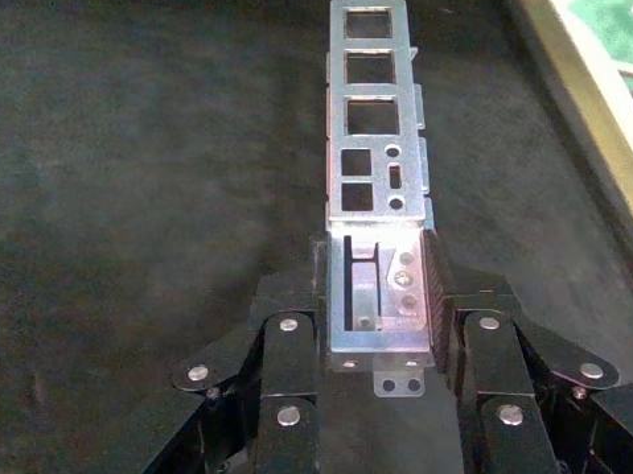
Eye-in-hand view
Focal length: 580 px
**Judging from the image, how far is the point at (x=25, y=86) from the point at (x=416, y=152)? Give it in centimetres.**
12.7 centimetres

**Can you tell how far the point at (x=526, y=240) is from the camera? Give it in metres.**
0.273 metres

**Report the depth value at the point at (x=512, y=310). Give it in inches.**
5.0 inches

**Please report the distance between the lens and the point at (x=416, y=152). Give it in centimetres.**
17.7 centimetres

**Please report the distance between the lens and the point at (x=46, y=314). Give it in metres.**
0.160 metres

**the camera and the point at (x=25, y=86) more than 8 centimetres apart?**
yes

